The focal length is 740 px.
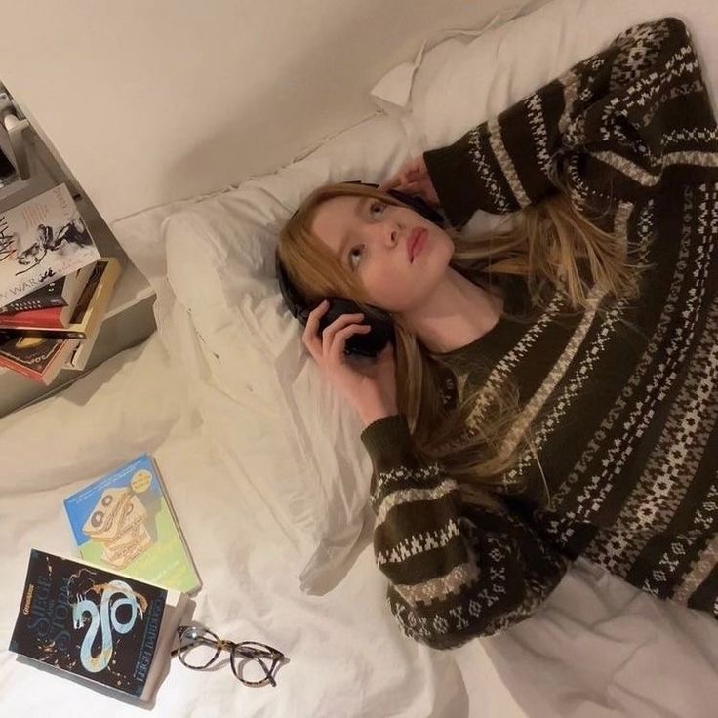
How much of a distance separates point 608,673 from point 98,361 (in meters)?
1.01

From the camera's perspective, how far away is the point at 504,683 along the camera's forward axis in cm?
98

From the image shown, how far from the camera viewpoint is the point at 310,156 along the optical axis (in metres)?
1.18

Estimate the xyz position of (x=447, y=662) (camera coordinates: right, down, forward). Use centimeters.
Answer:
(12, 42, 103)

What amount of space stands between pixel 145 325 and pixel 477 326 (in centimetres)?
66

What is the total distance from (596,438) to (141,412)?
75 cm

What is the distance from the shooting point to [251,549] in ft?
3.79

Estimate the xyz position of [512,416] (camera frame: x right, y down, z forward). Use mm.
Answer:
(212, 79, 1021)

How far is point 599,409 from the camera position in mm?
982

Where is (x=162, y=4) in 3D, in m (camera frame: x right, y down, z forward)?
(-0.25, -0.45, 0.94)

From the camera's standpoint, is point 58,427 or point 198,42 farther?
point 58,427

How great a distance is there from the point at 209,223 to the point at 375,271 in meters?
0.27

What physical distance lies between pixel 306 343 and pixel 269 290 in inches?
4.2

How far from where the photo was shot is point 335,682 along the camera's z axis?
3.40 feet

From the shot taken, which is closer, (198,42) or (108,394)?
(198,42)

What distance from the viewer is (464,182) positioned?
43.5 inches

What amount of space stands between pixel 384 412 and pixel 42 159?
704mm

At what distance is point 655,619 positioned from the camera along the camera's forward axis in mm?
1018

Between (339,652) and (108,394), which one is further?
(108,394)

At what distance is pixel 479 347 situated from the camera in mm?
1055

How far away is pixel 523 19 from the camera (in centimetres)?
112
